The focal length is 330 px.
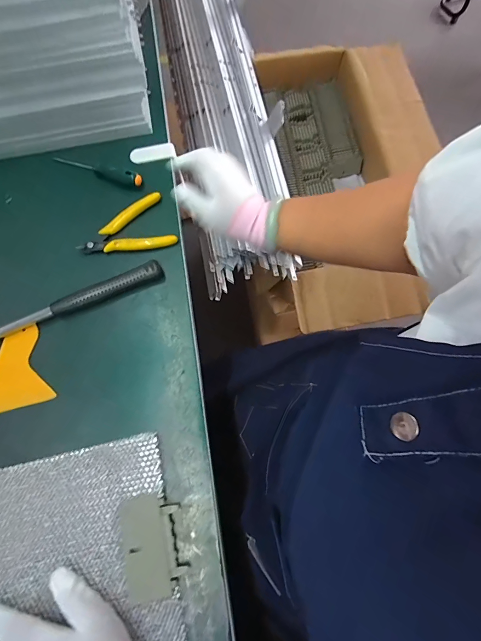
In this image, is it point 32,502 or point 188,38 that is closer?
point 32,502

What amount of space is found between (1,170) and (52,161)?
0.071 meters

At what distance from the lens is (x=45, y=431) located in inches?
13.81

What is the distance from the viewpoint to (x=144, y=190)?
45.1 cm

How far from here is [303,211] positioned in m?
0.365

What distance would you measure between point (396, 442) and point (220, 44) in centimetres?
85.7

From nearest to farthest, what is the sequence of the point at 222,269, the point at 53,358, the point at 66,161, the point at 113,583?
the point at 113,583
the point at 53,358
the point at 66,161
the point at 222,269

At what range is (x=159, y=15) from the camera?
777 millimetres

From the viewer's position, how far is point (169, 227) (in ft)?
1.515

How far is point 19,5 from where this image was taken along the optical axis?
1.116 ft

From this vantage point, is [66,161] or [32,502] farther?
[66,161]

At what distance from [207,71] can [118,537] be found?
0.830 meters

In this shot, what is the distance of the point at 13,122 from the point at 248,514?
573mm

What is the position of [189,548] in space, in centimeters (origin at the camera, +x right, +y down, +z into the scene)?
(-4.9, 21.7, 31.5)

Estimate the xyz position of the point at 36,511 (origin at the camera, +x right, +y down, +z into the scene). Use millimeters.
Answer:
(-202, 189, 327)

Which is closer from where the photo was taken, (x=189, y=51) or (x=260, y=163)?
(x=260, y=163)

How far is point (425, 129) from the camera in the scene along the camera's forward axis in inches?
28.04

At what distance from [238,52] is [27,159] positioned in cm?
51.8

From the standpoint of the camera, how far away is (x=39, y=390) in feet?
1.205

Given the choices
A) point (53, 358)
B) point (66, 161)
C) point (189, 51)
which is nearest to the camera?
point (53, 358)

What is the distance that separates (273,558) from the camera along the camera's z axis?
0.348m

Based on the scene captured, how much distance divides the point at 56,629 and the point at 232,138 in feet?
2.384

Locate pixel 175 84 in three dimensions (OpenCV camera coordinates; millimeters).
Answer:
(-148, -538, 754)
